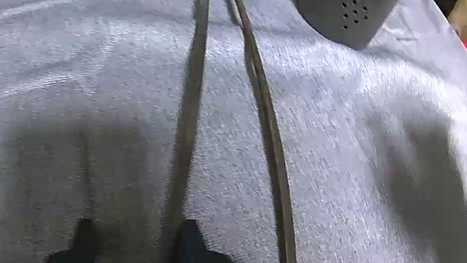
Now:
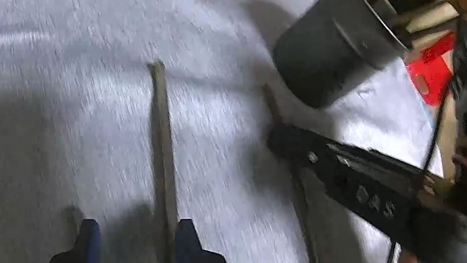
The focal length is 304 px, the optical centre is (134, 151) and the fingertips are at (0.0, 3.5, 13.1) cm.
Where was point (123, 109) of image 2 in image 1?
[139, 47]
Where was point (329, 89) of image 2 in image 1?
[353, 21]
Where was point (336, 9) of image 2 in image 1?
out of view
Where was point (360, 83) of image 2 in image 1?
[391, 20]
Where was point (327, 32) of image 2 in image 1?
out of view
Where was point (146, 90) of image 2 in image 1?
[161, 32]
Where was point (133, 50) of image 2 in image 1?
[149, 4]
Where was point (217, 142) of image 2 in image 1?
[238, 71]
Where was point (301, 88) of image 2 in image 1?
[328, 27]
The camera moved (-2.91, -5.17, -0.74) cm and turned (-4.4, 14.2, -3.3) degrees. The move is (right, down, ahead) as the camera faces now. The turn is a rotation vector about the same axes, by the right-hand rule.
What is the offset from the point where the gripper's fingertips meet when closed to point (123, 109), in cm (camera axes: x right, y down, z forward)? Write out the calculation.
Same point in image 1: (139, 47)
Lens distortion: small
Corrected for the turn = (139, 47) rotated by (4.4, -14.2, 3.3) degrees = (68, 15)
Parallax in y = 15 - 109 = -94 px
Pixels from centre = 15 - 151 = -136 px
Depth = (focal length · move down - pixels from centre · move ahead) / parallax = (304 · (-5.17) - (-136) · (-0.74)) / (-94) = (-1571.68 - 100.64) / (-94) = -1672.32 / (-94) = 17.8 cm
Right of the camera = (x - centre x) · depth / focal length = (123 - 134) · 17.8 / 304 = -0.6 cm
Down from the camera = (y - centre y) · depth / focal length = (109 - 151) · 17.8 / 304 = -2.5 cm
From the fingertips = (right, down, depth) - fingertips = (-0.6, -2.5, 17.8) - (0.0, 3.5, 13.1) = (-0.6, -6.0, 4.7) cm
Between the fingers? no
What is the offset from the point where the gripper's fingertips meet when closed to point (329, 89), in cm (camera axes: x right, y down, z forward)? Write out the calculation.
Same point in image 1: (353, 21)
Lens distortion: too large to triangulate
Depth ≈ 19.8 cm
Right of the camera ≈ 15.2 cm
Down from the camera ≈ -4.8 cm
From the fingertips = (right, down, depth) - fingertips = (15.2, -4.8, 19.8) - (0.0, 3.5, 13.1) = (15.2, -8.3, 6.7) cm
Between the fingers? no
